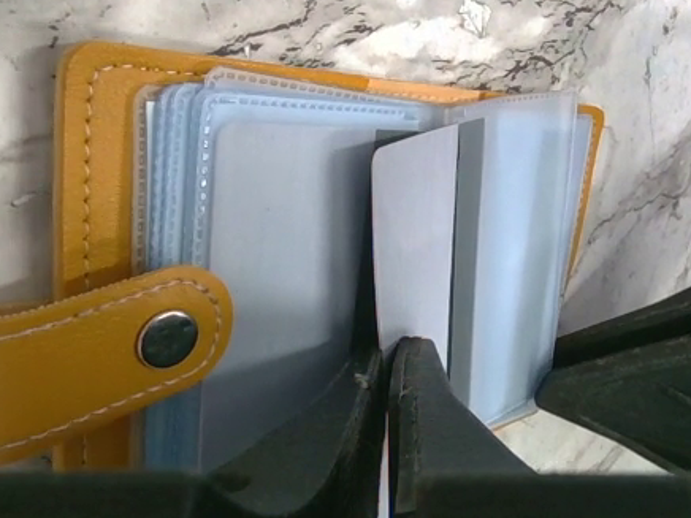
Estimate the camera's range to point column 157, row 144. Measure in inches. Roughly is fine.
around 4 in

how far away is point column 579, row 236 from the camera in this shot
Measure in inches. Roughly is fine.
around 9 in

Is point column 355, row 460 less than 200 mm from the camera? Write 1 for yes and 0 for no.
1

